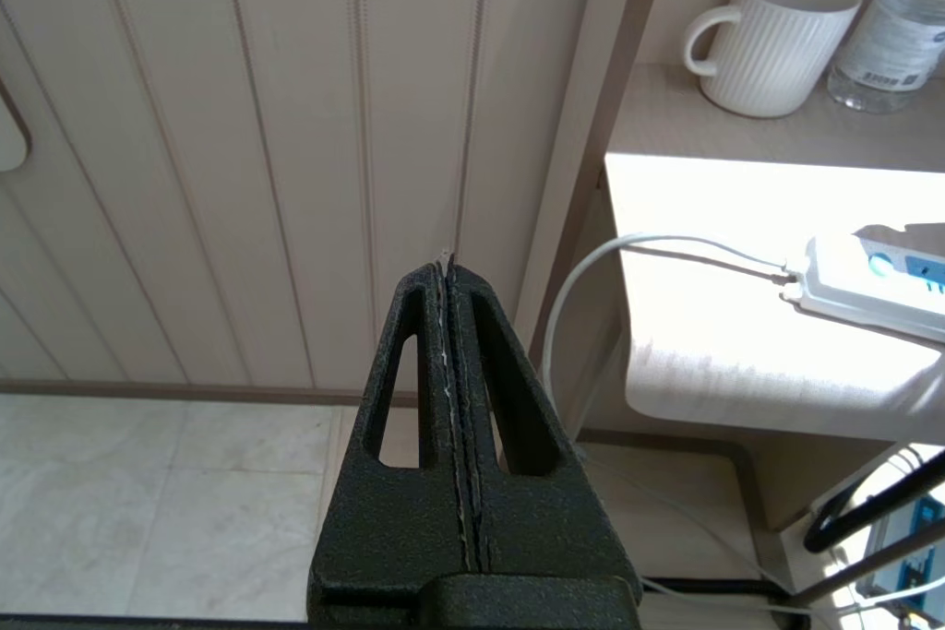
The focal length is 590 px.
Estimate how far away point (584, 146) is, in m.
0.450
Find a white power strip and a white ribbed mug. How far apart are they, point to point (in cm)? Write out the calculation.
White power strip: pixel (870, 282), depth ~ 34.5 cm
White ribbed mug: pixel (783, 19), depth ~ 42.7 cm
Offset in the image plane ~ 19.6 cm
Depth offset = 42.7 - 34.5 = 8.2 cm
Distance = sqrt(offset in the image plane**2 + depth offset**2) = sqrt(19.6**2 + 8.2**2) = 21.2 cm
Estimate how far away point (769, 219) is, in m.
0.410
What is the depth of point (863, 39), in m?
0.465
